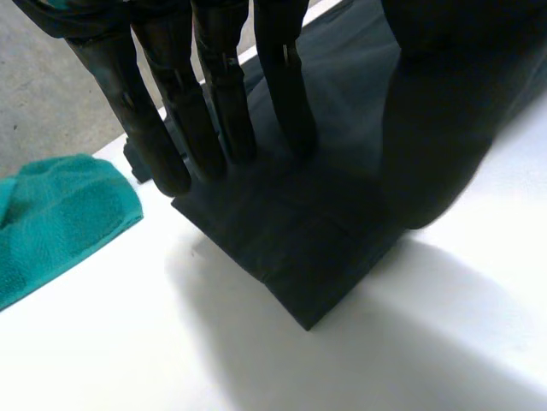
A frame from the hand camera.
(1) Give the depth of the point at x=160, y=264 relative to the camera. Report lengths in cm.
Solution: Its depth is about 20.1 cm.
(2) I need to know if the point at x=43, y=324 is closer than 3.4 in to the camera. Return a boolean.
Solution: false
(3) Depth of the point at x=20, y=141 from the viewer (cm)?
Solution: That's 54.9 cm.
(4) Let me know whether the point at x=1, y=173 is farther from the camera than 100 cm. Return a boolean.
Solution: false
